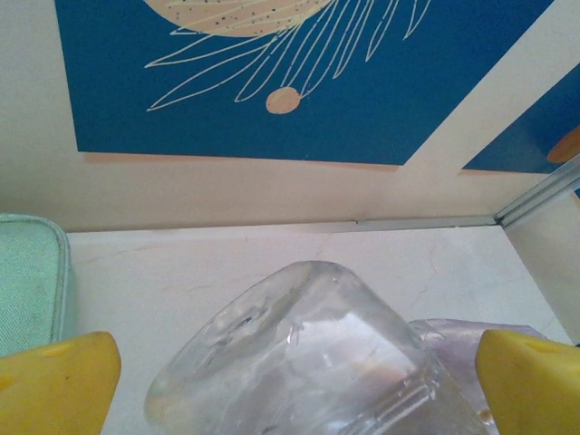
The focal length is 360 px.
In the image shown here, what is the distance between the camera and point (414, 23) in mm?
323

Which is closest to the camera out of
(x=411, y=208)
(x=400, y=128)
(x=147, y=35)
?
(x=147, y=35)

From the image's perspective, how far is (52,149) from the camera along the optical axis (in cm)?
33.8

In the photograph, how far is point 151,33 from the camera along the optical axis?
10.64 inches

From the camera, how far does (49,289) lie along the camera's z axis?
0.31m

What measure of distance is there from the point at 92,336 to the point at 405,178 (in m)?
0.53

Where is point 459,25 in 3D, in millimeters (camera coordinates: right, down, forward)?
(162, -183, 337)

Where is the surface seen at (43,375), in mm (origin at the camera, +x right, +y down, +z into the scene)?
(-48, 31, 69)

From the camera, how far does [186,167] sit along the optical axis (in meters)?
0.41

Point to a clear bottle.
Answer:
[308,363]

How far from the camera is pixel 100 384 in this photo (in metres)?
0.09

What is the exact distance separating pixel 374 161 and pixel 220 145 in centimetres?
22.1

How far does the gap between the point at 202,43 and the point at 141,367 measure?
327 millimetres

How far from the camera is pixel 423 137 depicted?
478mm

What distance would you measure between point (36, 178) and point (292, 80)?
0.919 ft

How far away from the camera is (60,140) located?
0.33m

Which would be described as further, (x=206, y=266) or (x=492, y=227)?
(x=492, y=227)

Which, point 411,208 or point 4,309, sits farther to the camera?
point 411,208
